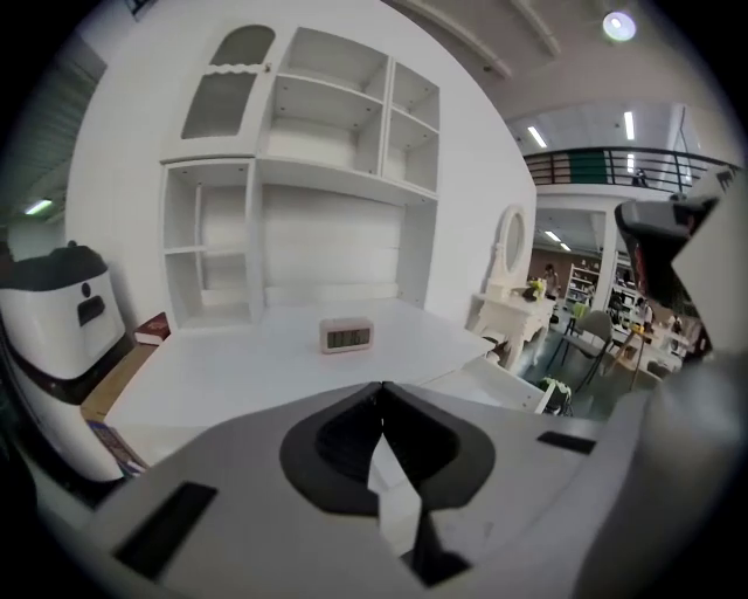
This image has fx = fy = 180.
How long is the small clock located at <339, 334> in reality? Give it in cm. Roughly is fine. About 13 centimeters, I think.
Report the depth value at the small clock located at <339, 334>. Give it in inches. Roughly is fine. The depth is 16 inches.
